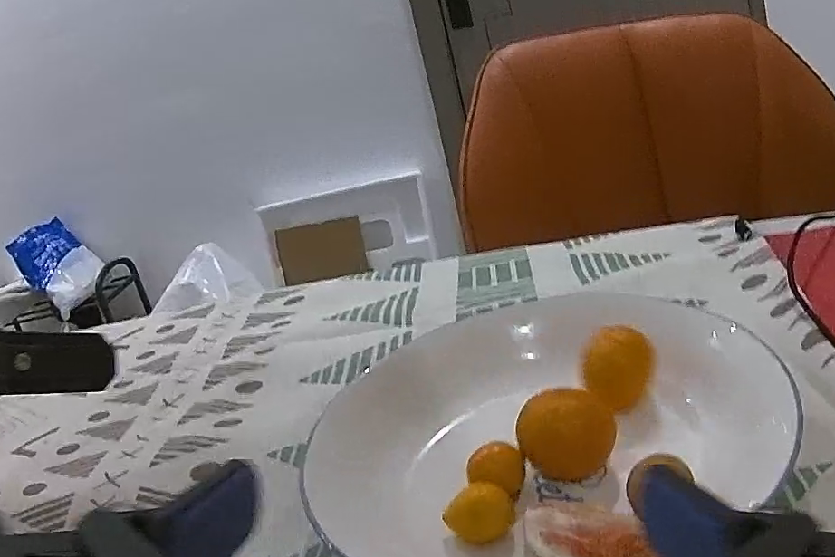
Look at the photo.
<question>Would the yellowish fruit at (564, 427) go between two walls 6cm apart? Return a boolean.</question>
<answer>True</answer>
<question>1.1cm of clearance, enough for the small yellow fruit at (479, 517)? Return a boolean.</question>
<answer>False</answer>
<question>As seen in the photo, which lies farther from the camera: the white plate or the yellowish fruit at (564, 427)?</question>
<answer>white plate</answer>
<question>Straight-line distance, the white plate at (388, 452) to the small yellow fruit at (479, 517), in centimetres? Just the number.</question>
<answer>7.1</answer>
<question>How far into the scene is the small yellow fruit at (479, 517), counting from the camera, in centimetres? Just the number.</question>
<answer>25.1</answer>
